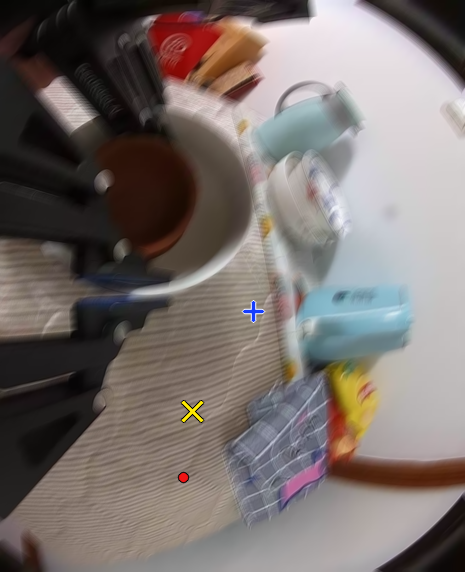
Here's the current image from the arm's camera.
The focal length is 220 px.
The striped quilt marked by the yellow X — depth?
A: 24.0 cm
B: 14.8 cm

A

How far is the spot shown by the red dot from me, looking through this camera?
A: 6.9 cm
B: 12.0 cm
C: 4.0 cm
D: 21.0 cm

D

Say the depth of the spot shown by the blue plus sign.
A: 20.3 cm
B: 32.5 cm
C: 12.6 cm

B

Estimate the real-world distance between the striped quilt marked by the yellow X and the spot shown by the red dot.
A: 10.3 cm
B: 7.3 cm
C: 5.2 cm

A

